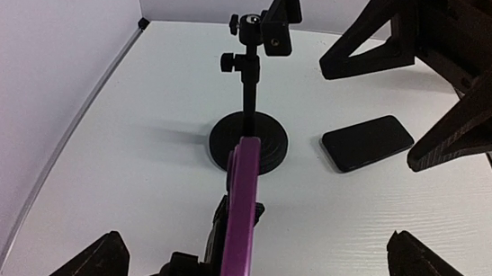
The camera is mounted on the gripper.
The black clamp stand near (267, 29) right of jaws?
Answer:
yes
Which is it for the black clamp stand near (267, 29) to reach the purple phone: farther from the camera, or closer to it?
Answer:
closer
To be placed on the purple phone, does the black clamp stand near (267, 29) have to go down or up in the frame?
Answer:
down
